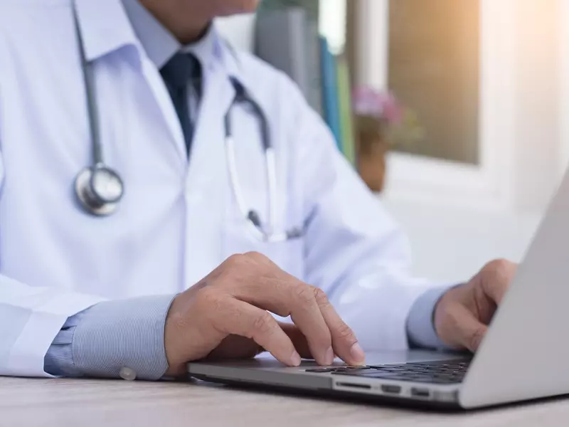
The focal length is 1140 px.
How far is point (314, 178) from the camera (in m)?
1.387
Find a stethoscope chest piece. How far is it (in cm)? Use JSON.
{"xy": [99, 190], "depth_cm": 114.4}
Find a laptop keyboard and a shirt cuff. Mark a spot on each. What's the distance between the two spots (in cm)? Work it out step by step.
Laptop keyboard: pixel (407, 371), depth ≈ 81.4 cm
Shirt cuff: pixel (112, 339), depth ≈ 91.0 cm
Gap across the image ≈ 22.5 cm
Depth gap = 91.0 − 81.4 = 9.6 cm
Straight-line distance = √(gap across the image² + depth gap²) = √(22.5² + 9.6²) = 24.5 cm
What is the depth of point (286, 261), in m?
1.321
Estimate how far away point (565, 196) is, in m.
0.724
